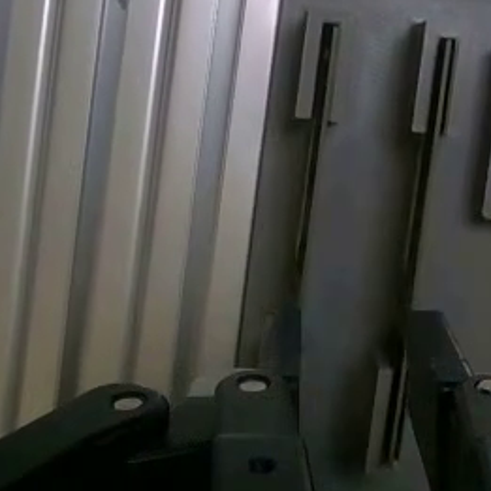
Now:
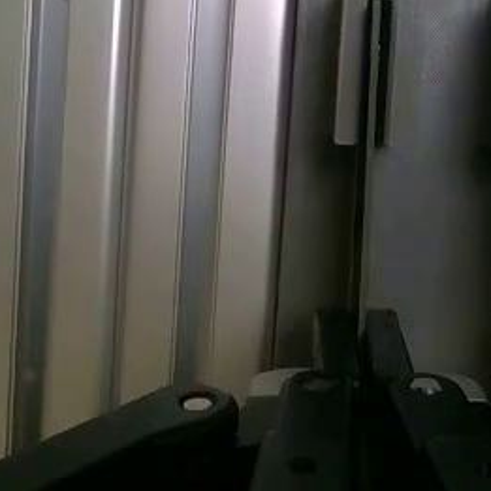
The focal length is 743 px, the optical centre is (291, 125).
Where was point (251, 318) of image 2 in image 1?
[238, 235]
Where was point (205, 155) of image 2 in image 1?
[214, 120]
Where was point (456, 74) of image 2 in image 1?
[388, 76]
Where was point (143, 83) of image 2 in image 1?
[175, 68]
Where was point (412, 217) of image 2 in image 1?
[352, 171]
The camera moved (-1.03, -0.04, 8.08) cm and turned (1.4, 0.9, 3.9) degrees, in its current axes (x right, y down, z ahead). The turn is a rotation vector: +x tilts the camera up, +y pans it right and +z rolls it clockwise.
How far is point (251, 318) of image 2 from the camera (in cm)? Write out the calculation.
Match in image 1: (238, 235)
Lens distortion: small
Without the rotation = (238, 235) rotated by (-1.4, -0.9, -3.9) degrees = (234, 258)
Disparity in y = 258 - 318 = -60 px
Pixels from centre = 258 - 125 = 133 px
Depth = (focal length × move down - pixels from centre × move ahead) / disparity = (743 × (-0.04) - 133 × 8.08) / (-60) = (-29.72 - 1074.64) / (-60) = -1104.36 / (-60) = 18.4 cm
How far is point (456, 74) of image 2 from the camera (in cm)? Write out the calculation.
Match in image 1: (388, 76)
Lens distortion: small
Without the rotation = (388, 76) rotated by (-1.4, -0.9, -3.9) degrees = (373, 88)
Disparity in x = 373 - 456 = -83 px
Pixels from centre = 373 - 291 = 82 px
Depth = (focal length × move right - pixels from centre × move ahead) / disparity = (743 × (-1.03) - 82 × 8.08) / (-83) = (-765.29 - 662.56) / (-83) = -1427.85 / (-83) = 17.2 cm
